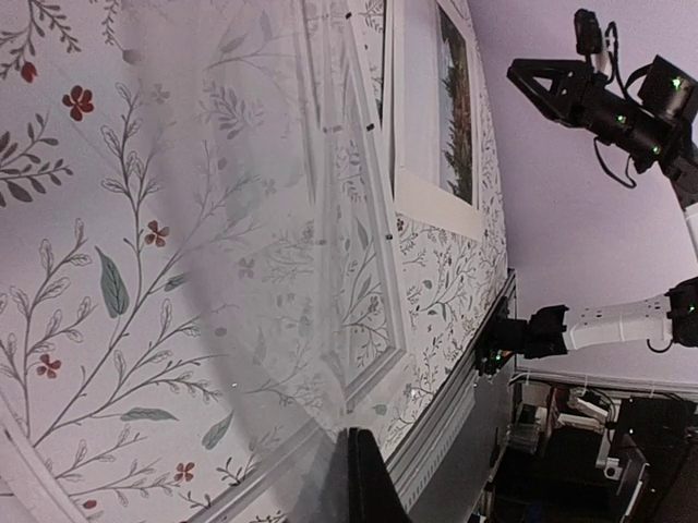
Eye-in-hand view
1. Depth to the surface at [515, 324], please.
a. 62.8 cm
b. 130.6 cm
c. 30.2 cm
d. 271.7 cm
a
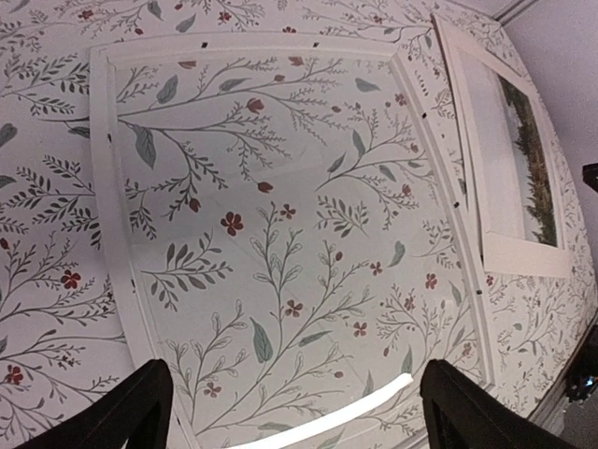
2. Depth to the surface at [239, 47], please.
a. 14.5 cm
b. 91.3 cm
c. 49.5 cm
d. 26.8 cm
d
